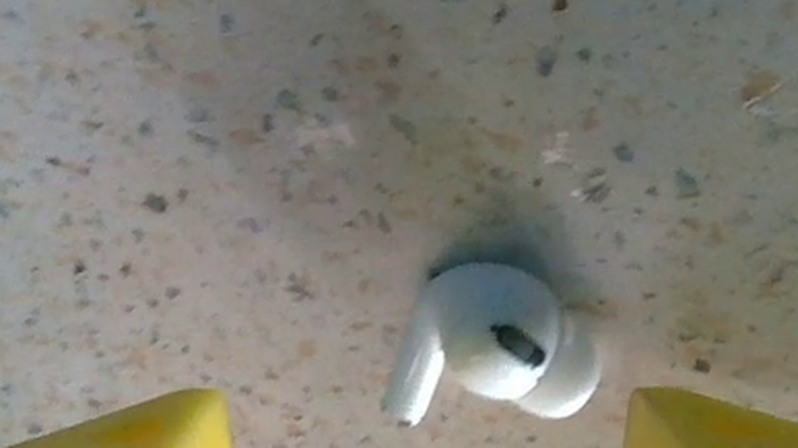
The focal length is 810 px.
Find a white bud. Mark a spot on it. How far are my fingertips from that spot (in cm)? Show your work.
Where the fingertips would meet: pixel (427, 430), depth ≈ 9.3 cm
White bud: pixel (493, 345), depth ≈ 9.8 cm
Forward = object depth − fingertip depth = 9.8 − 9.3 = 0.5 cm
Right of the fingertips ≈ 0.8 cm
Down from the fingertips ≈ -0.9 cm
Distance = √(forward² + right² + down²) = √(0.5² + 0.8² + (-0.9)²) = 1.3 cm
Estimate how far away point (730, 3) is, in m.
0.079
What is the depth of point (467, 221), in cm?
10.1
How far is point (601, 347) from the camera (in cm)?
10.3
